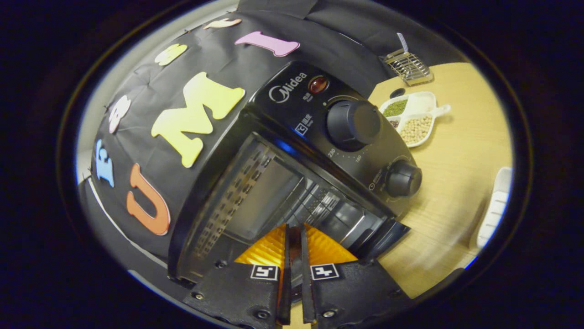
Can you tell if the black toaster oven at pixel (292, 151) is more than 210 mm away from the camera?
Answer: No
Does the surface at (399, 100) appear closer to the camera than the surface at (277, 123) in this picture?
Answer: No
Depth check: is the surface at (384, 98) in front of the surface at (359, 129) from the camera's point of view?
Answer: No
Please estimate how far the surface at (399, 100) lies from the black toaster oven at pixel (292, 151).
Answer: 337 mm
